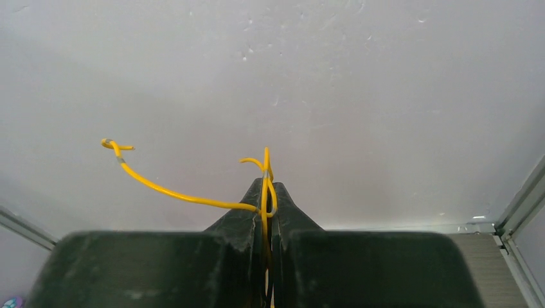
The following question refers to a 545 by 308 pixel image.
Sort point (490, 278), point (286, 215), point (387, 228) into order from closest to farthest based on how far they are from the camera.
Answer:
point (286, 215), point (490, 278), point (387, 228)

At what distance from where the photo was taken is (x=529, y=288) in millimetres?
509

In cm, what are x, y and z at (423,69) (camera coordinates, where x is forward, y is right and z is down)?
(35.8, 19.3, -11.1)

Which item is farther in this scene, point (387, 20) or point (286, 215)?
point (387, 20)

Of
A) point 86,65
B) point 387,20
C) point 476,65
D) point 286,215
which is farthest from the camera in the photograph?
point 86,65

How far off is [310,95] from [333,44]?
8.0 cm

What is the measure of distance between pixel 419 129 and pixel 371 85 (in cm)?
12.0

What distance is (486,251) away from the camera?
560mm

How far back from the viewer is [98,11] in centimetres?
34.1

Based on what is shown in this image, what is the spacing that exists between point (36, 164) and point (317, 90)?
1.947ft

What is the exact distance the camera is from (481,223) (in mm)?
603

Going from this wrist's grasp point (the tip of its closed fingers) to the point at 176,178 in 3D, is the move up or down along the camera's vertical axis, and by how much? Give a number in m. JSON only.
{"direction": "down", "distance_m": 0.030}

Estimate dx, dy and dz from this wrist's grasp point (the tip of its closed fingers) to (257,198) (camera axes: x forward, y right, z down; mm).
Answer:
(-37, -4, 1)

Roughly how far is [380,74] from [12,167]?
2.442 ft

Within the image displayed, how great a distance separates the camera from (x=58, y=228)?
0.779 meters

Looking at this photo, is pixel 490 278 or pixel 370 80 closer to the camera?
pixel 370 80

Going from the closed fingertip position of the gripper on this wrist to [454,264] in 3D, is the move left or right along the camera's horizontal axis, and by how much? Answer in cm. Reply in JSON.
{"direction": "right", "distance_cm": 2.4}

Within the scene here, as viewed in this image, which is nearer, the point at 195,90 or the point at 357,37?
the point at 357,37

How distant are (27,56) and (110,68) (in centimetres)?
11.7

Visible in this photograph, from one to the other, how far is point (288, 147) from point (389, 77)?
0.631 ft

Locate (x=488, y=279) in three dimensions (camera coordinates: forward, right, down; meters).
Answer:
(0.526, 0.410, 0.239)

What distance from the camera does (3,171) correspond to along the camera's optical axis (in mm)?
599

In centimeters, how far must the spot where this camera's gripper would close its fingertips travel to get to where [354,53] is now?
26.9

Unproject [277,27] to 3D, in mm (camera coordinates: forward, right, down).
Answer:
(334, 5, -155)

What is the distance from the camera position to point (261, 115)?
435mm

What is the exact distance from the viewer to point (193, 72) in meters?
0.389

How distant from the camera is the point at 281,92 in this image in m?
0.401
